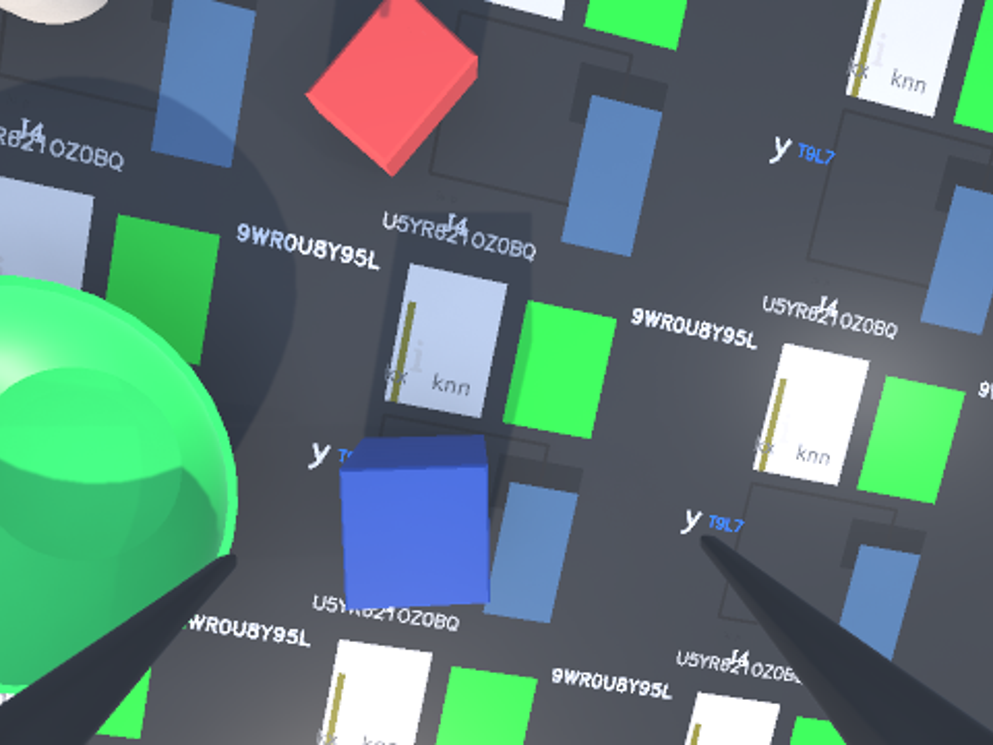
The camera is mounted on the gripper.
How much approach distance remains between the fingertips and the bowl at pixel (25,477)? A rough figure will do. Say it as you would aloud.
ninety-two millimetres
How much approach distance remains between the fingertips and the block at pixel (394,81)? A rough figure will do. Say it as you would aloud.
eighty-two millimetres
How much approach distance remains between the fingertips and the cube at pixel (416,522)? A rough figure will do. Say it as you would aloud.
fifty-five millimetres
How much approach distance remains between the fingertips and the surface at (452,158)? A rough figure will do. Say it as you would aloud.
one hundred five millimetres
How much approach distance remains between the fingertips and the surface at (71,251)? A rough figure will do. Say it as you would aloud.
ninety-eight millimetres
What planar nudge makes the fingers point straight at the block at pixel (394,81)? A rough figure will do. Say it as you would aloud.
left twenty-seven millimetres, up one hundred twenty-seven millimetres
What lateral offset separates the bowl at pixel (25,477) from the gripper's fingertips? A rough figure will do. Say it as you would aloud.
left one hundred sixty-five millimetres
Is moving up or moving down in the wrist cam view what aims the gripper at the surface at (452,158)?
up
